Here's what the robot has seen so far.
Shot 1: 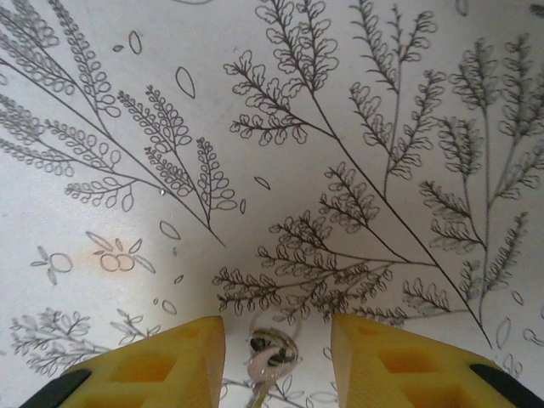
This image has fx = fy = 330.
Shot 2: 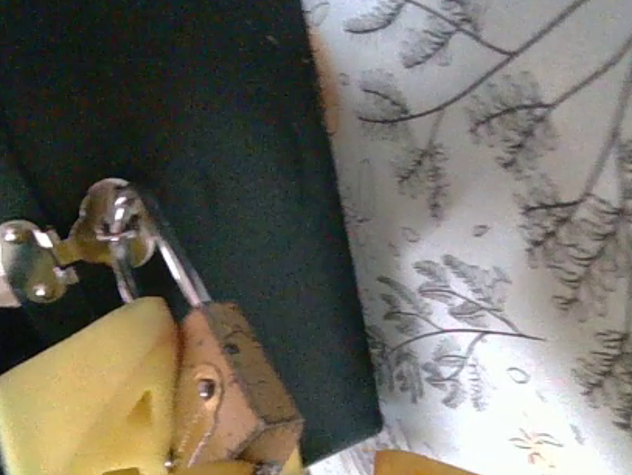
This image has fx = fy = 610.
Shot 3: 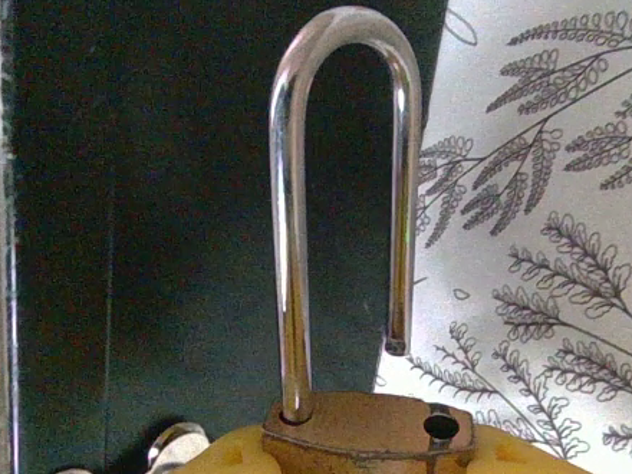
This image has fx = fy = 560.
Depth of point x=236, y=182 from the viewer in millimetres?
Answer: 106 millimeters.
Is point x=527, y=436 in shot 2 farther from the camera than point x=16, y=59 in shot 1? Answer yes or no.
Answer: Yes.
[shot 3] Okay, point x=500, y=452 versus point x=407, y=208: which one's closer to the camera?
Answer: Point x=500, y=452.
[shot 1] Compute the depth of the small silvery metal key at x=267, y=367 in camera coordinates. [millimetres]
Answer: 103 millimeters.
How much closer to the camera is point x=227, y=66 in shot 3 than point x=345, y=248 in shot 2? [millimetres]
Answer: 73 millimeters.
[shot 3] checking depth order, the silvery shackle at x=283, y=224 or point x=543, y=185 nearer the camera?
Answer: The silvery shackle at x=283, y=224.
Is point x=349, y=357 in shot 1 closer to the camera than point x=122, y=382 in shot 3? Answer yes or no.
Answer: Yes.
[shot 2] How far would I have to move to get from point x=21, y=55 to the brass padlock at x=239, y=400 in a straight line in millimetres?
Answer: 79 millimeters.
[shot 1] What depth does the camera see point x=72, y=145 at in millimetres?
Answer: 78 millimeters.
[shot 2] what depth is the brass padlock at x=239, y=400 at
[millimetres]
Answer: 99 millimeters.
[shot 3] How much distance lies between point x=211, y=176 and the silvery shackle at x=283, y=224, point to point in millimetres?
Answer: 23 millimeters.
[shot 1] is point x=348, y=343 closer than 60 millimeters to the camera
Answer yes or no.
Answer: No.
